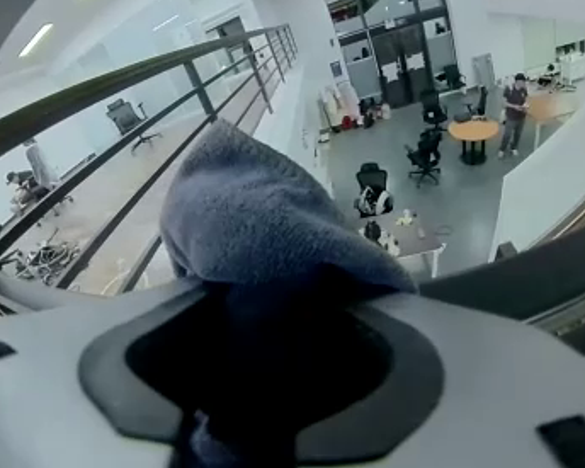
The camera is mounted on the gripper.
3D distance between pixel x=276, y=125 and the grey cloth near x=252, y=211	2.46 m
farther object (pixel x=352, y=143 | the grey cloth near x=252, y=211)	pixel x=352, y=143
estimated depth of pixel x=41, y=108	0.43 m
line length pixel x=386, y=150 to pixel x=352, y=143	1.15 m
pixel x=393, y=9 range from camera	5.36 m
pixel x=393, y=9 to pixel x=344, y=91 straight line	2.90 m
foreground pick, pixel x=453, y=216 vs pixel x=344, y=91	pixel x=453, y=216
